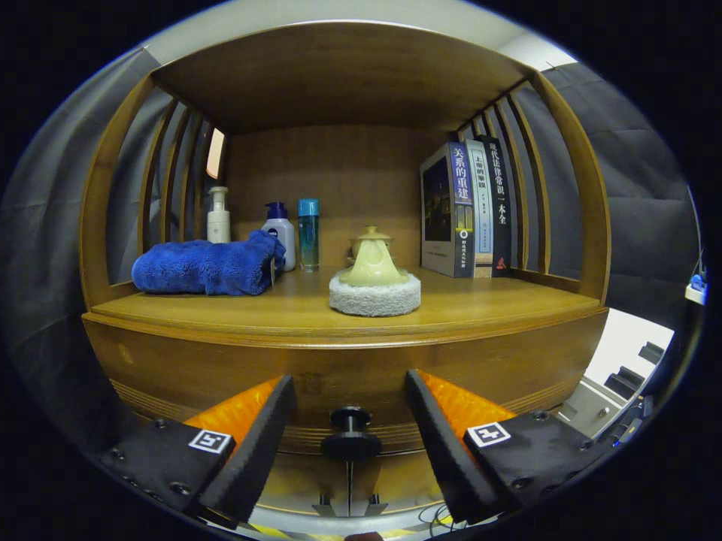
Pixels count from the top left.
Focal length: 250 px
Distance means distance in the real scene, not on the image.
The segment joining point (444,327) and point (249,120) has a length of 56.8 cm.
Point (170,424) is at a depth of 5.5 cm.
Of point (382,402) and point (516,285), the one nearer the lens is point (382,402).
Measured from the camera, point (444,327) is 16.0 cm away.
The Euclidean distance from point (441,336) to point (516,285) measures 21.2 cm.
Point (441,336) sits 15.3 cm from the camera.
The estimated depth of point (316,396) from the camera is 14.4 cm.
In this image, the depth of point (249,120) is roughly 39.8 cm.
